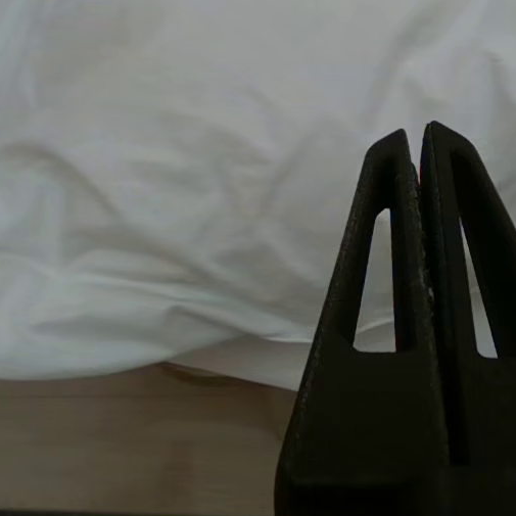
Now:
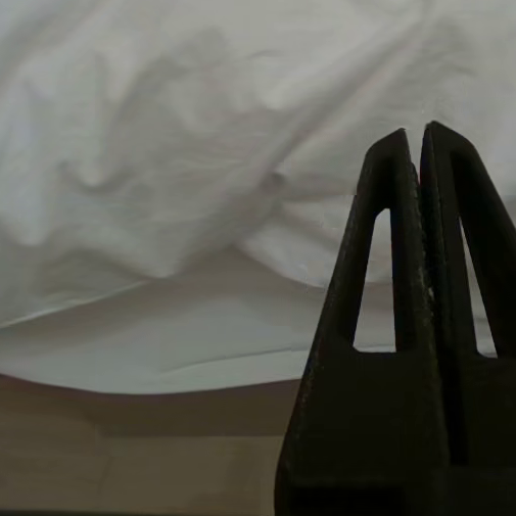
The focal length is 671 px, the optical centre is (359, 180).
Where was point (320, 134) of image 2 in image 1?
out of view
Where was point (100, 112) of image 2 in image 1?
[505, 115]
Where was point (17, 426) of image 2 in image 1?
[196, 433]
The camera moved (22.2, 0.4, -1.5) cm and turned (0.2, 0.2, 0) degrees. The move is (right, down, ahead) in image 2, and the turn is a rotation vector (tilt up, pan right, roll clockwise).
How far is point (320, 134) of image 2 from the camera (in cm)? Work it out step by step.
In image 1: out of view, so can't triangulate
Estimated depth ≈ 36.0 cm
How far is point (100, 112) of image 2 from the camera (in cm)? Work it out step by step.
In image 1: (505, 115)
Lens distortion: small
With the camera's turn undone = (505, 115) rotated by (-0.2, -0.2, 0) degrees = (503, 117)
Shift in x = 503 − 100 = 403 px
Pixels from centre = 503 − 359 = 144 px
Depth = (focal length × move right − pixels from centre × move ahead) ÷ shift = (671 × 22.2 − 144 × (-1.5)) ÷ 403 = (14896.2 − (-216)) ÷ 403 = 15112.2 ÷ 403 = 37.5 cm
